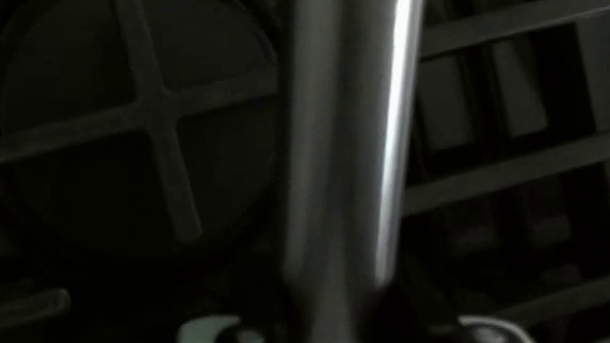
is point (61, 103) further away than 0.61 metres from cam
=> no
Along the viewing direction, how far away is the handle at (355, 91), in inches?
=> approximately 5.8 inches
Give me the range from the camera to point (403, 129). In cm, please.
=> approximately 15.5 centimetres
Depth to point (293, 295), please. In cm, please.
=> approximately 16.0 centimetres
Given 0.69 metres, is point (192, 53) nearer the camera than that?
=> yes
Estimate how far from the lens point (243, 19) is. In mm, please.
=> approximately 304 millimetres
